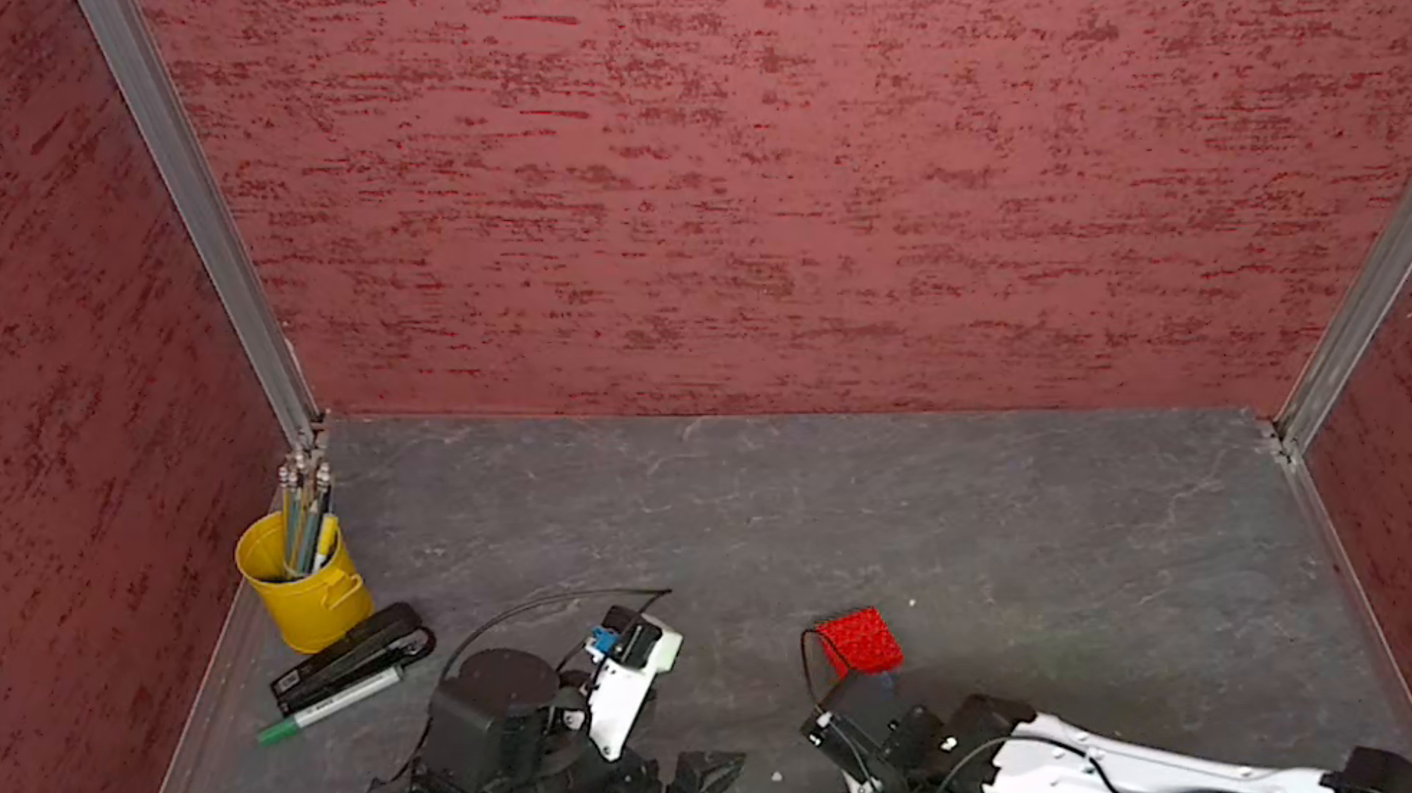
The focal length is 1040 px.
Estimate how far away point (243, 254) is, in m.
1.081
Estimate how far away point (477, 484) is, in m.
1.180
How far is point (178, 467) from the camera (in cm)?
101.4
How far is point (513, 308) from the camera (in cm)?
114.5
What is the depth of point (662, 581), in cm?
109.8
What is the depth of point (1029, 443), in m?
1.221
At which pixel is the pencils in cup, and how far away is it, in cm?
(309, 520), 95.6 cm
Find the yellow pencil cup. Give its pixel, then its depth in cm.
(312, 611), 98.2 cm
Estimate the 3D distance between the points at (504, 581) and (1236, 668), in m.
0.747
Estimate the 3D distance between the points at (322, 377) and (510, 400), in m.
0.217
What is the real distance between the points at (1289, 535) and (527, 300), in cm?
87.6
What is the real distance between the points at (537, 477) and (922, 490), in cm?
44.0
